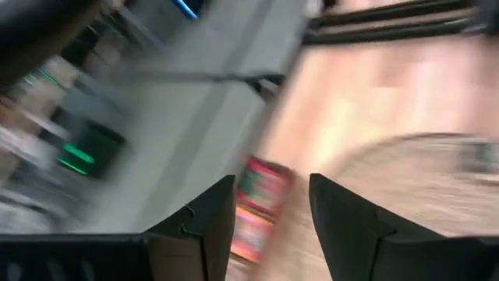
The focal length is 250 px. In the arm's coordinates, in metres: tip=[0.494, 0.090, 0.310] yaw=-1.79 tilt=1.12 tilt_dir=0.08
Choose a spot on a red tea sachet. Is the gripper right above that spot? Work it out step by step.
Red tea sachet: at (257, 204)
Spot straight below the gripper: below the image
Error right in the image ≈ -0.151 m
Error up in the image ≈ 0.129 m
Image right, in the arm's axes = (cos(yaw), sin(yaw)) = (cos(-1.79), sin(-1.79)) = (-0.217, -0.976)
Image up, in the arm's axes = (-sin(yaw), cos(yaw)) = (0.976, -0.217)
Move = error right * image right + error up * image up = -0.151 * (-0.217, -0.976) + 0.129 * (0.976, -0.217) = (0.159, 0.119) m
Target = tip + move = (0.494, 0.090) + (0.159, 0.119) = (0.653, 0.209) m
Distance to move = sqrt(0.159^2 + 0.119^2) = 0.199 m
Lined up (within 0.02 m)? 0.199 >= 0.02, so no
